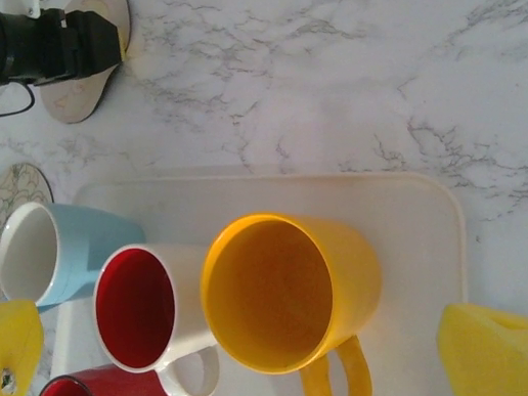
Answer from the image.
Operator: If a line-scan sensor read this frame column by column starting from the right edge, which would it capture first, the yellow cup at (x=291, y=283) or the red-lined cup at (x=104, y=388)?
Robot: the yellow cup
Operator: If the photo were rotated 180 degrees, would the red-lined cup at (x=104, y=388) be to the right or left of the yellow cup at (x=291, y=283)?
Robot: right
